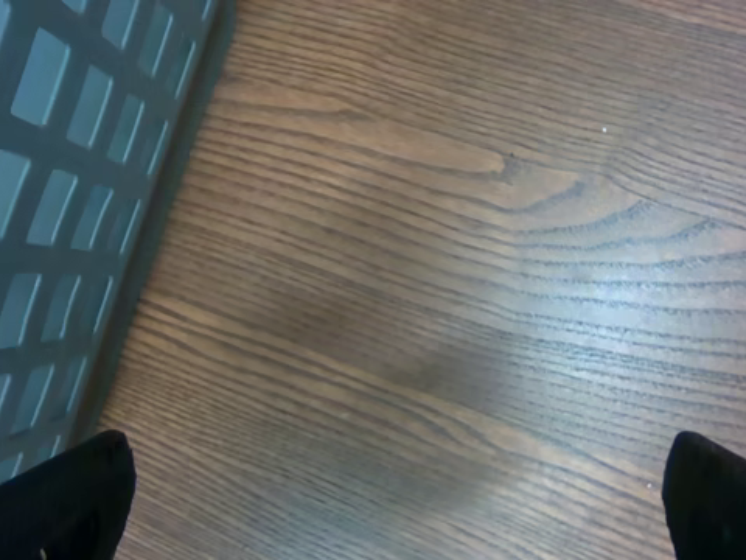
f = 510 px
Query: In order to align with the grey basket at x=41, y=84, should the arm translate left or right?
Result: Left
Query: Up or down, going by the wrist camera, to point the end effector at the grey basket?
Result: Up
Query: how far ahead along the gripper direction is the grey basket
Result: 8.6cm
